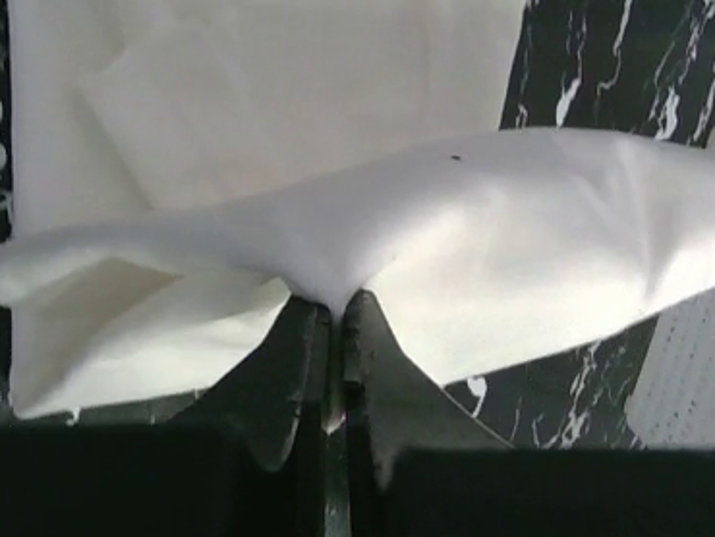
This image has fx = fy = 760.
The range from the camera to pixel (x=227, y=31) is twenty-five centimetres.
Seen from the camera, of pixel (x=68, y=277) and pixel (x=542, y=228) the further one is pixel (x=68, y=277).
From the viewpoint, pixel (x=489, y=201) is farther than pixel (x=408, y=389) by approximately ten centimetres.
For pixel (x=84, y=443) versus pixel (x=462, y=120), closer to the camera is pixel (x=84, y=443).
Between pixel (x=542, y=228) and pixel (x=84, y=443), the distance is eighteen centimetres.
